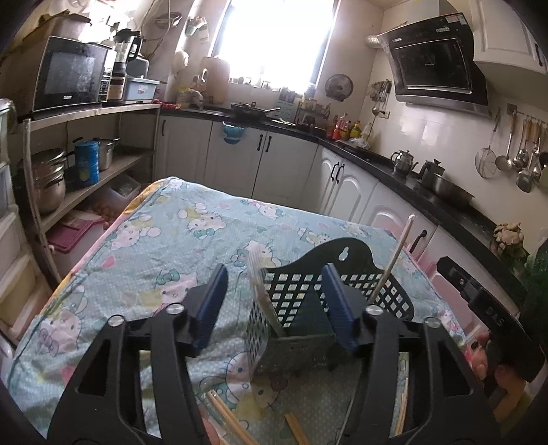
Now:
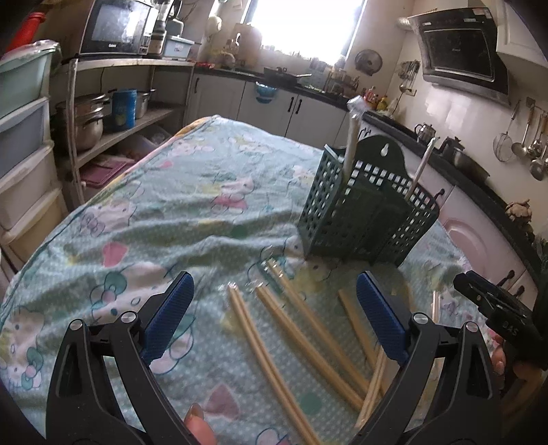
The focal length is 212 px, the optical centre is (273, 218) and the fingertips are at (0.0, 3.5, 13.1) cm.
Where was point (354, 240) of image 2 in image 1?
[311, 354]
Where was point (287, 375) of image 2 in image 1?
out of view
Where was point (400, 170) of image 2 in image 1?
[366, 268]
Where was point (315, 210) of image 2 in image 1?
[254, 342]
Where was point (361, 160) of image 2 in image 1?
[312, 273]
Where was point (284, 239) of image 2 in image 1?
[227, 361]
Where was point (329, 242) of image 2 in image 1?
[277, 364]
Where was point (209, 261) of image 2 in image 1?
[151, 395]
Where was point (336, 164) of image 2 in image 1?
[264, 315]
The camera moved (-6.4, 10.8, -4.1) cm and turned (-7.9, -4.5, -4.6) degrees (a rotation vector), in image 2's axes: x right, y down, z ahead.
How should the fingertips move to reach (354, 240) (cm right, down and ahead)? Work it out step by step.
Same point in image 1: (311, 354)
Lens distortion: too large to triangulate
Depth ≈ 25.1 cm
Right of the camera ≈ 10.2 cm
Down from the camera ≈ 2.7 cm
Offset = (right, down, depth) - fingertips = (10.2, 2.7, 25.1) - (0.0, 3.5, 13.1) = (10.2, -0.8, 12.0) cm
Between the fingers? no
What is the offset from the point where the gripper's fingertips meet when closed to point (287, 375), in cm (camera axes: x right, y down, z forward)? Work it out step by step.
Same point in image 1: out of view, so can't triangulate
Depth ≈ 13.8 cm
Right of the camera ≈ 1.1 cm
Down from the camera ≈ 12.9 cm
Offset = (right, down, depth) - fingertips = (1.1, 12.9, 13.8) - (0.0, 3.5, 13.1) = (1.1, 9.4, 0.7) cm
Between the fingers? no
